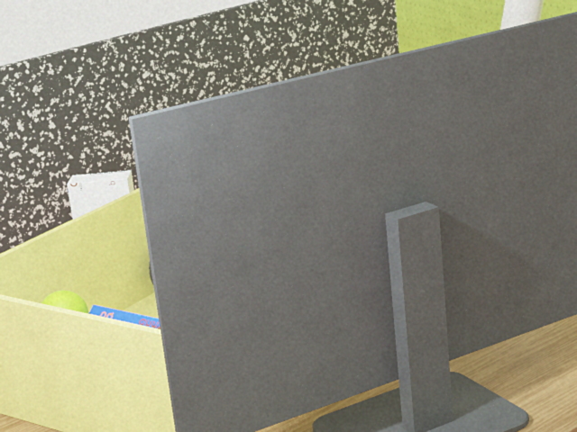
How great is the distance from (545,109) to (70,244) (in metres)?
0.72

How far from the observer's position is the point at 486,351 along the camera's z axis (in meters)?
1.74

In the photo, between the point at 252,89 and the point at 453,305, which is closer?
the point at 252,89

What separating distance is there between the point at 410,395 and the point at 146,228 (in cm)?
39.3

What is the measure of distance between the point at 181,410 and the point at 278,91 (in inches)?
13.91

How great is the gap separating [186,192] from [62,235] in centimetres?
57.5

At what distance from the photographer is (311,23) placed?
274.3cm

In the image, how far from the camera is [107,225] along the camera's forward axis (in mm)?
1937

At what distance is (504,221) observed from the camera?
1.55 metres

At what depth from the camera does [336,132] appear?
4.609 ft

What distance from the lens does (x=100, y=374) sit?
1.57m

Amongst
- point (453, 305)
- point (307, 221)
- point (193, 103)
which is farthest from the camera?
point (453, 305)

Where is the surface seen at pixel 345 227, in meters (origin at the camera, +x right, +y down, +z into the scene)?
(0.063, 0.012, 1.441)

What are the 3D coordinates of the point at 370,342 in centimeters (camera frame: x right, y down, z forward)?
(9.3, 14.4, 149.7)

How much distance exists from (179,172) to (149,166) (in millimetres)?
35

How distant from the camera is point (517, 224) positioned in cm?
156.3

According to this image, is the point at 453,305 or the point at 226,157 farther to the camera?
the point at 453,305

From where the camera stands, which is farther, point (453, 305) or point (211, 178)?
point (453, 305)

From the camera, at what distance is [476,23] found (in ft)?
17.73

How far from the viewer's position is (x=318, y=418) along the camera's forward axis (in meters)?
1.59

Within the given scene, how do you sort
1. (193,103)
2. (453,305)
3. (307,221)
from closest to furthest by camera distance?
(193,103) < (307,221) < (453,305)

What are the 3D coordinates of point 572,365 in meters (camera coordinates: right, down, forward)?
(0.362, 0.191, 1.678)

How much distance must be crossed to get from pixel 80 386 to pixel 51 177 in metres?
0.87
